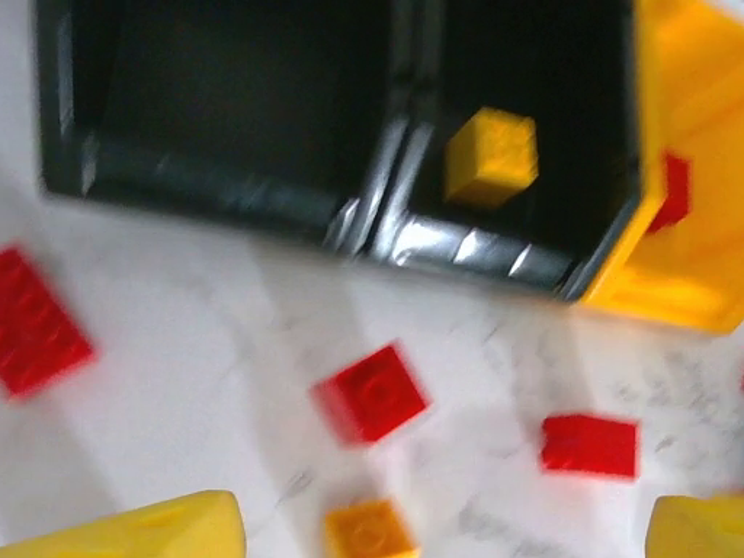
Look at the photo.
Quick check: is the yellow lego at column 491, row 156 left or right of the hand in the frame?
=> right
Is the red lego at column 674, row 189 within the 23 centimetres mark from the gripper's fingertips when measured in a straight line? Yes or no?
=> no
If the gripper moves 9.8 centimetres straight forward, do its fingertips overshoot the position level with the yellow lego at column 491, row 156? Yes or no?
=> no
gripper needs to close in on the yellow lego at column 491, row 156 — up or down in the frame?
=> up
